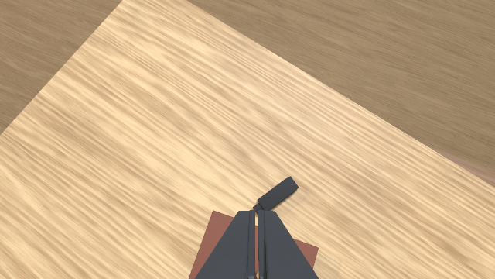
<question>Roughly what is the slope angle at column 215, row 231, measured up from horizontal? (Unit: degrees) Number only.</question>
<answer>0</answer>
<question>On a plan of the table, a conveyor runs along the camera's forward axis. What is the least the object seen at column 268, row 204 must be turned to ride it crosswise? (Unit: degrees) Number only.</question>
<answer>36</answer>
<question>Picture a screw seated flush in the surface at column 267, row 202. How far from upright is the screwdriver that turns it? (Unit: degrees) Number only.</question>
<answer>0</answer>
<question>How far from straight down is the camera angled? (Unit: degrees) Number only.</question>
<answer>14</answer>
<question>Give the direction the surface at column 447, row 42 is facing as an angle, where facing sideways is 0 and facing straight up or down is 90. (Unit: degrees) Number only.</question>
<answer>90</answer>
